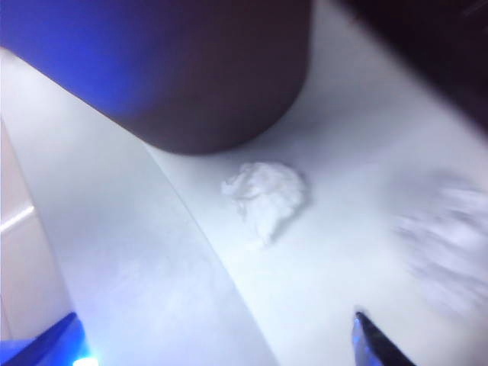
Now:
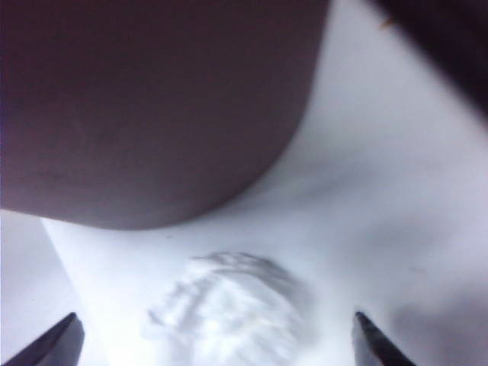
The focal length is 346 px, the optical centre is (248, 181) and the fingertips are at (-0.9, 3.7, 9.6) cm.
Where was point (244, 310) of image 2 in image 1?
[274, 180]
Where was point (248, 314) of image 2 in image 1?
[276, 183]
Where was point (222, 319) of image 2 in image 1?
[262, 185]
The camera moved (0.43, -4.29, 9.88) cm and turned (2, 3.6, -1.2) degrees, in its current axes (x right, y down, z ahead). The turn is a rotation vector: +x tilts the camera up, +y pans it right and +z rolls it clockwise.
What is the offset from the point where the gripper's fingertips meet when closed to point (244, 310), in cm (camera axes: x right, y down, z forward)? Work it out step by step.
Same point in image 1: (274, 180)
Lens distortion: small
Without the rotation = (274, 180) rotated by (-2, -3.6, 1.2) degrees = (252, 192)
Parallax in y = 192 - 310 = -118 px
Pixels from centre = 192 - 181 = 11 px
Depth = (focal length · move down - pixels from centre · move ahead) / parallax = (346 · (-4.29) - 11 · 9.88) / (-118) = (-1484.34 - 108.68) / (-118) = -1593.02 / (-118) = 13.5 cm
Right of the camera = (x - centre x) · depth / focal length = (244 - 248) · 13.5 / 346 = -0.2 cm
Down from the camera = (y - centre y) · depth / focal length = (310 - 181) · 13.5 / 346 = 5.0 cm
From the fingertips = (right, down, depth) - fingertips = (-0.2, 5.0, 13.5) - (-0.9, 3.7, 9.6) = (0.7, 1.3, 3.9) cm
Between the fingers? no
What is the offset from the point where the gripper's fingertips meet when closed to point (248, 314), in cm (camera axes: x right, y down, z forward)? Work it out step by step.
Same point in image 1: (276, 183)
Lens distortion: small
Without the rotation = (276, 183) rotated by (-2, -3.6, 1.2) degrees = (254, 195)
Parallax in y = 195 - 314 = -119 px
Pixels from centre = 195 - 181 = 14 px
Depth = (focal length · move down - pixels from centre · move ahead) / parallax = (346 · (-4.29) - 14 · 9.88) / (-119) = (-1484.34 - 138.32) / (-119) = -1622.66 / (-119) = 13.6 cm
Right of the camera = (x - centre x) · depth / focal length = (248 - 248) · 13.6 / 346 = 0.0 cm
Down from the camera = (y - centre y) · depth / focal length = (314 - 181) · 13.6 / 346 = 5.2 cm
From the fingertips = (right, down, depth) - fingertips = (0.0, 5.2, 13.6) - (-0.9, 3.7, 9.6) = (0.9, 1.5, 4.0) cm
Between the fingers? no
